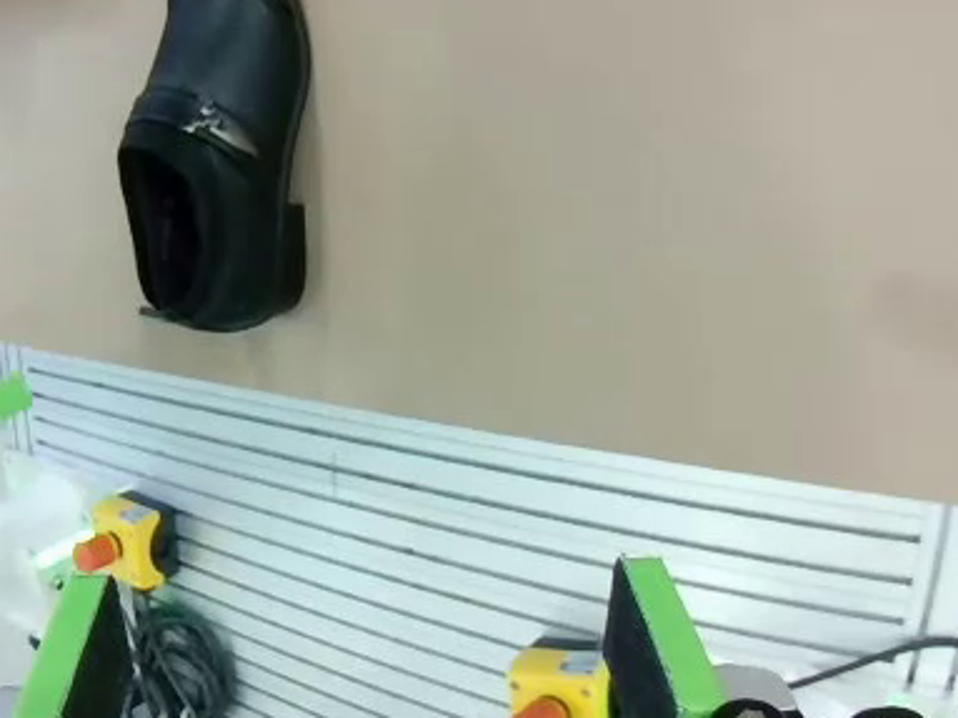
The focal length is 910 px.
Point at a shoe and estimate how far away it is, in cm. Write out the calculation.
Pixel: (211, 133)
Opposite edges: (134, 109), (302, 113)
Span in the image = sqrt((302 - 134)^2 + (113 - 109)^2) = 168 px
Actual span: about 9.9 cm
Depth = focal length * actual span / span in the image = 910 * 9.9 / 168 = 53.6 cm
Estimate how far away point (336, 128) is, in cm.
53.5
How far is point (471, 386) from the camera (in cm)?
51.5
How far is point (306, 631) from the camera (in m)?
0.839
